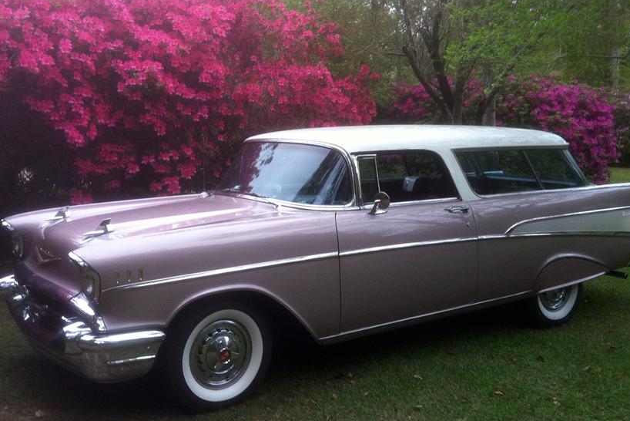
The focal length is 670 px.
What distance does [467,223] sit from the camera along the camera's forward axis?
494 cm

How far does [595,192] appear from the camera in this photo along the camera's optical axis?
5.78 meters

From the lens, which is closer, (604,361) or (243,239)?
(243,239)

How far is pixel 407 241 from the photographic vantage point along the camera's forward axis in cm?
461

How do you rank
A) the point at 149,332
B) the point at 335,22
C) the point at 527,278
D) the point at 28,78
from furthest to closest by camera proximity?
1. the point at 335,22
2. the point at 28,78
3. the point at 527,278
4. the point at 149,332

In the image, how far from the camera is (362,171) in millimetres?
4592

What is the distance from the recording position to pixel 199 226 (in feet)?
13.2

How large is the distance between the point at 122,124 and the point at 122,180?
32.1 inches

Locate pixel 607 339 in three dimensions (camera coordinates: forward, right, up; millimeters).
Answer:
(5396, 2366, -1044)

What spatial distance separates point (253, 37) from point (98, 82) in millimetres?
2027

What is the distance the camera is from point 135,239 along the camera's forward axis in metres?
3.75

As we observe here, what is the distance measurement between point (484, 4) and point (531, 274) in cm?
543

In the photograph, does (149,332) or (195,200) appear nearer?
(149,332)

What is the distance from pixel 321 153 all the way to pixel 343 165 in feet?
0.70

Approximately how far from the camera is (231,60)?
311 inches

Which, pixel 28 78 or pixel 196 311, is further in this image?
pixel 28 78

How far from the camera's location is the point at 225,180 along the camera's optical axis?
5363 mm

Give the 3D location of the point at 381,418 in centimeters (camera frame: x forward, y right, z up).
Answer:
(398, 40, -123)

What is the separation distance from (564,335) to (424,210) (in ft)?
5.95

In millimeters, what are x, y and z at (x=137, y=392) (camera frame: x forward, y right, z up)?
(4307, -1137, -1162)

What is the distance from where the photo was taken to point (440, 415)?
401 cm

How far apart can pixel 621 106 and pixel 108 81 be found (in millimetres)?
17928

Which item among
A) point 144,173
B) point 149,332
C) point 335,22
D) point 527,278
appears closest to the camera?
point 149,332
